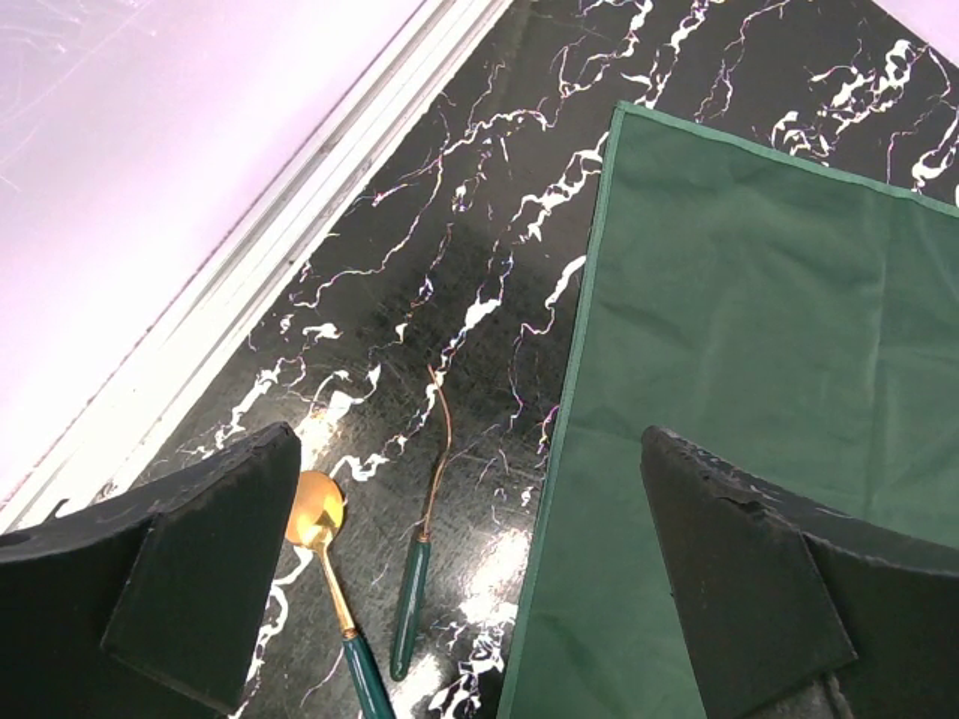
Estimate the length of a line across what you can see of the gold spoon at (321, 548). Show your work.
Actual span ≈ 12.9 cm
Edge pixels: (304, 472), (353, 683)
Apparent span = sqrt((353 - 304)^2 + (683 - 472)^2) = 217 px
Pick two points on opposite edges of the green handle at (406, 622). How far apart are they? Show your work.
Actual span ≈ 8.7 cm
Edge pixels: (397, 681), (421, 536)
Apparent span = sqrt((421 - 397)^2 + (681 - 536)^2) = 147 px
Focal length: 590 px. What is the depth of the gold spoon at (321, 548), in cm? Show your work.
Distance from the camera = focal length * actual span / apparent span = 590 * 12.9 / 217 = 35.1 cm
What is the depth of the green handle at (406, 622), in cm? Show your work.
Distance from the camera = focal length * actual span / apparent span = 590 * 8.7 / 147 = 34.9 cm
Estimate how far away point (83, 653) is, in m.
0.066
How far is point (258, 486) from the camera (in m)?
0.120
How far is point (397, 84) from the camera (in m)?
0.403
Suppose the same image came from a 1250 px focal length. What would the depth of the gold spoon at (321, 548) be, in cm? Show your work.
Distance from the camera = focal length * actual span / apparent span = 1250 * 12.9 / 217 = 74.3 cm
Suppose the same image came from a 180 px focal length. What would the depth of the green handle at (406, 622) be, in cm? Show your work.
Distance from the camera = focal length * actual span / apparent span = 180 * 8.7 / 147 = 10.7 cm
